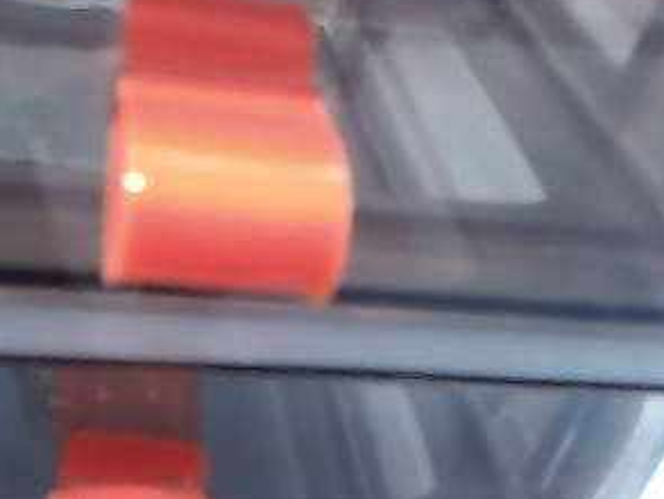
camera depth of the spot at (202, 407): 109 mm
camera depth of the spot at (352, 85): 85 mm
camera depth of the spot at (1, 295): 88 mm
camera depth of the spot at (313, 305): 98 mm
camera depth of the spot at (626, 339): 109 mm
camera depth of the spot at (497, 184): 96 mm
